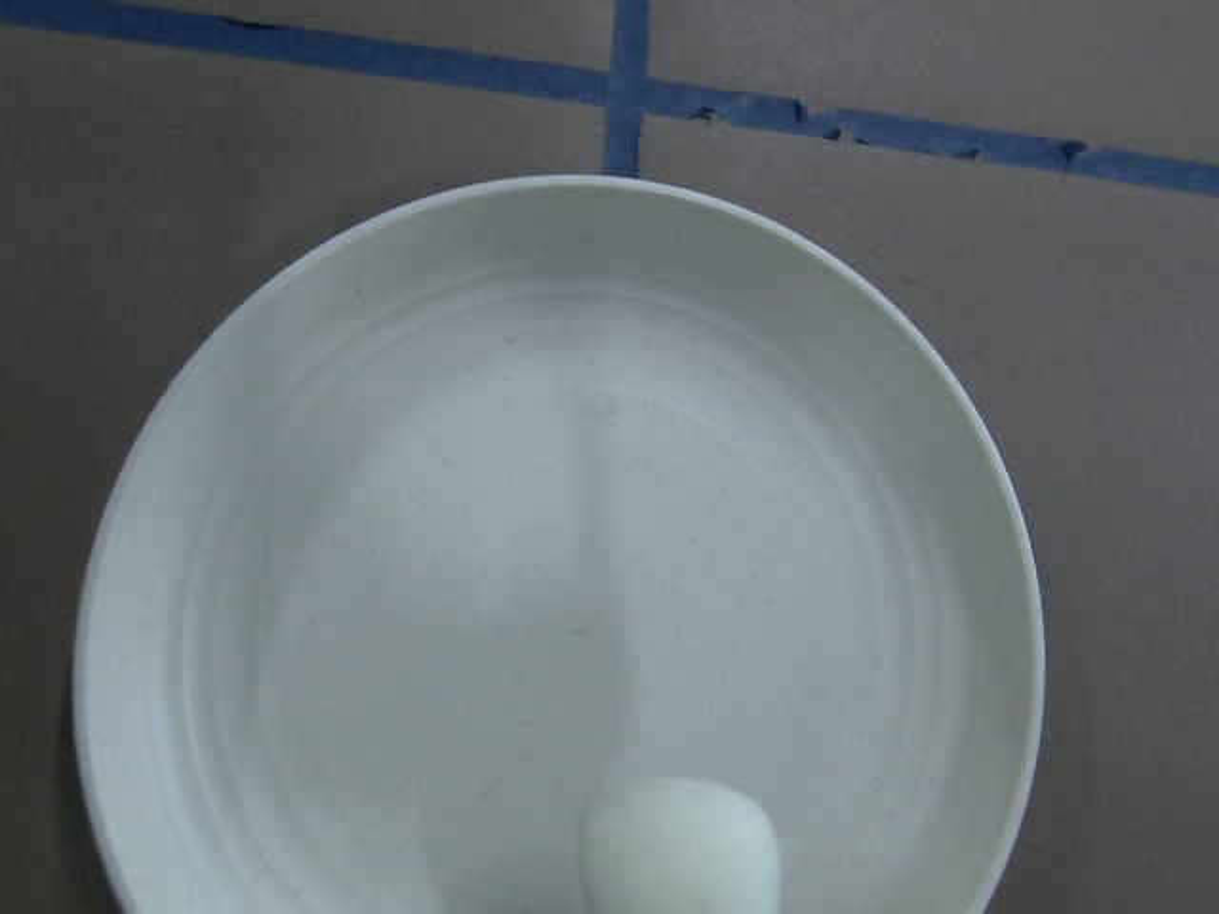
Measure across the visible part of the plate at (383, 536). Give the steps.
Real size ≈ 20.0 cm
Edge pixels: (94, 544), (1029, 544)
Apparent size = 1029 - 94 = 935 px
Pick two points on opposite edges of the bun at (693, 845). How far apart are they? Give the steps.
Real size ≈ 4.2 cm
Edge pixels: (579, 845), (778, 845)
Apparent size = 778 - 579 = 199 px
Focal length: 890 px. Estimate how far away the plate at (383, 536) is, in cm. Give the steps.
Distance from the camera = focal length · real size / apparent size = 890 · 20.0 / 935 = 19.0 cm
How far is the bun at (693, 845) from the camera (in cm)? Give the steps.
Distance from the camera = focal length · real size / apparent size = 890 · 4.2 / 199 = 18.8 cm
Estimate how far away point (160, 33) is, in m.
0.218
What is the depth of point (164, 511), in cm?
18.1
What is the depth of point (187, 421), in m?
0.181
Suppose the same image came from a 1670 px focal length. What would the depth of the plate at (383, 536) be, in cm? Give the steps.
Distance from the camera = focal length · real size / apparent size = 1670 · 20.0 / 935 = 35.7 cm
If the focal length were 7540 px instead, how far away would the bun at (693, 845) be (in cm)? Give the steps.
Distance from the camera = focal length · real size / apparent size = 7540 · 4.2 / 199 = 159.1 cm
